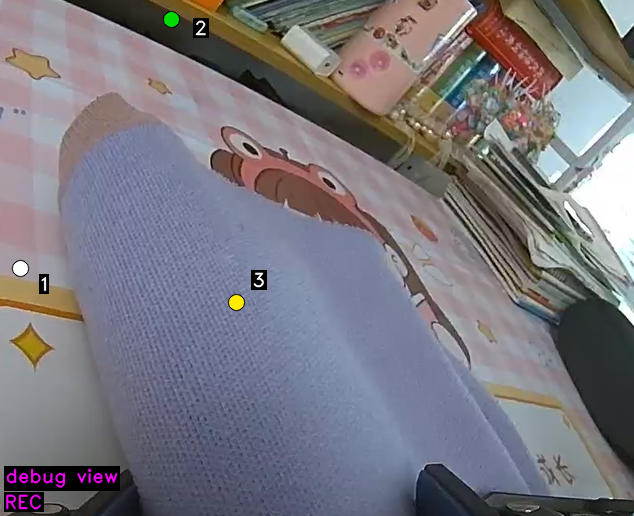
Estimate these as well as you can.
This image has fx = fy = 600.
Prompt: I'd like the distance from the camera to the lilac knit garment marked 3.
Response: 14.0cm.

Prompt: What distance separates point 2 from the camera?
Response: 51.6cm.

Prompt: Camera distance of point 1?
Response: 19.2cm.

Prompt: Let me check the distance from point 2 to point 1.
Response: 39.6cm.

